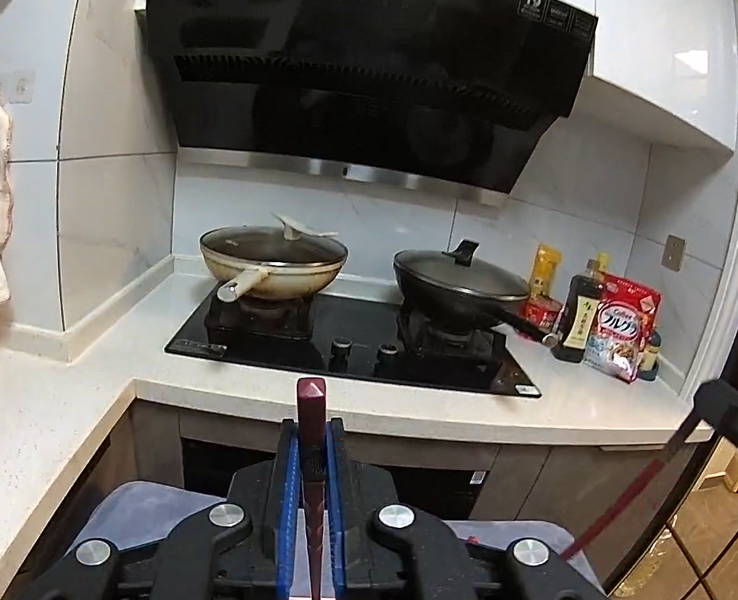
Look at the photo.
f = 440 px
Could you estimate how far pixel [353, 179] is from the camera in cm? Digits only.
114.8
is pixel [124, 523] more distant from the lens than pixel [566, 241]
no
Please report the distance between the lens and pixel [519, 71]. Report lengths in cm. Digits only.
75.0
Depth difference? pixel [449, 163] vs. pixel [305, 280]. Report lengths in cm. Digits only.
21.2
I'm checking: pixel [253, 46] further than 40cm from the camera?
yes
